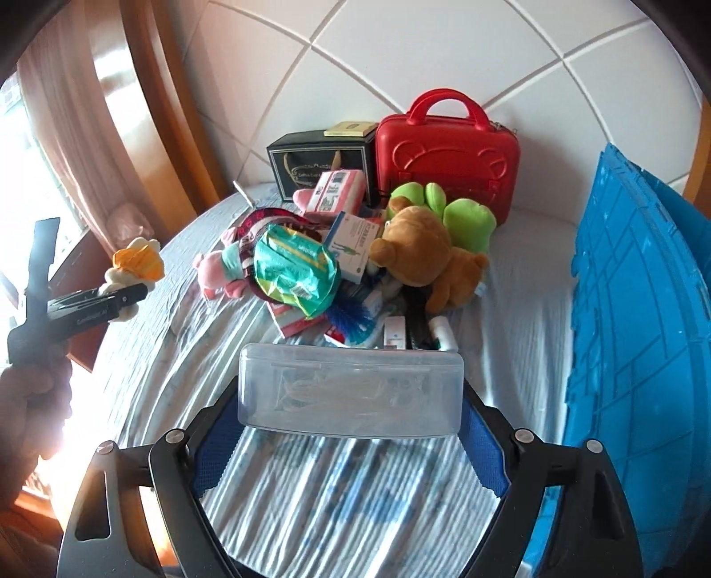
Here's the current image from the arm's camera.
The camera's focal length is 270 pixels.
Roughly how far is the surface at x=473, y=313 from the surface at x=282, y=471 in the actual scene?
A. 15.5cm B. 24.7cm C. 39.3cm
C.
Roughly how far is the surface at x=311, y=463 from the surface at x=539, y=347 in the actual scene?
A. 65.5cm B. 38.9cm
B.
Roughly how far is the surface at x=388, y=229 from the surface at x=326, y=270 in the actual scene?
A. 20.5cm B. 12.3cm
B.
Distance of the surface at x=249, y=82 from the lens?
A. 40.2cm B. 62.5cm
B.
